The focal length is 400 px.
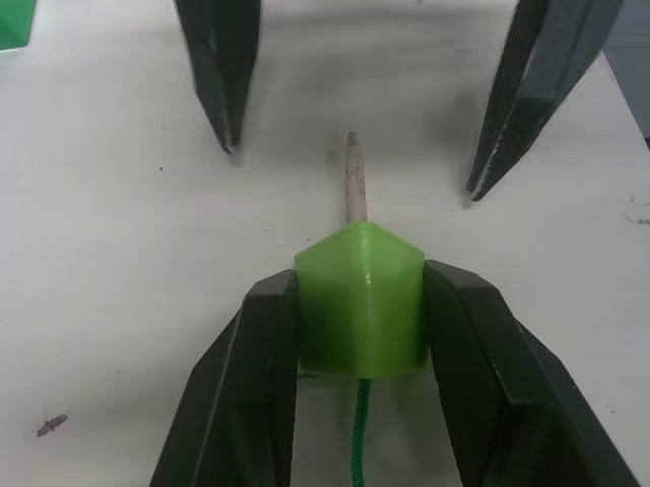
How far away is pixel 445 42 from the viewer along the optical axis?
0.414 feet

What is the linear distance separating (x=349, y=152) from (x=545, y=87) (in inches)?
1.96

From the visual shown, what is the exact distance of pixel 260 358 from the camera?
6.3 centimetres

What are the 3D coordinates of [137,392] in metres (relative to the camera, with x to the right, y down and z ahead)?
(-0.044, 0.035, 0.093)

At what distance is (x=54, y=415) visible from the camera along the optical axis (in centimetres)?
9.3

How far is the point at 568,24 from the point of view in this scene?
7.6 centimetres

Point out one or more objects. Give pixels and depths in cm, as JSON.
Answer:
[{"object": "lime block", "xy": [361, 304], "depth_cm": 7.9}]

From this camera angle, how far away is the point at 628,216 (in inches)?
4.08

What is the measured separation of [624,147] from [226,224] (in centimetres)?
11.2

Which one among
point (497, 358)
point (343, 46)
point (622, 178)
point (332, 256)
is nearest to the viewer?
point (497, 358)

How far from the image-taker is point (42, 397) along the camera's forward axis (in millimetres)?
94

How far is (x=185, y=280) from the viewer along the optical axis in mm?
103

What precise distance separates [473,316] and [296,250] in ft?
0.163

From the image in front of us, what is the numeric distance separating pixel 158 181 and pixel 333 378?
73 millimetres

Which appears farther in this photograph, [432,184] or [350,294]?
[432,184]

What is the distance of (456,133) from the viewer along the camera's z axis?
0.375 ft

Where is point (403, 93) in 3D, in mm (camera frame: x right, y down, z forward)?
(24, -45, 121)

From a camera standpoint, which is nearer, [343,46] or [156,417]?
[156,417]
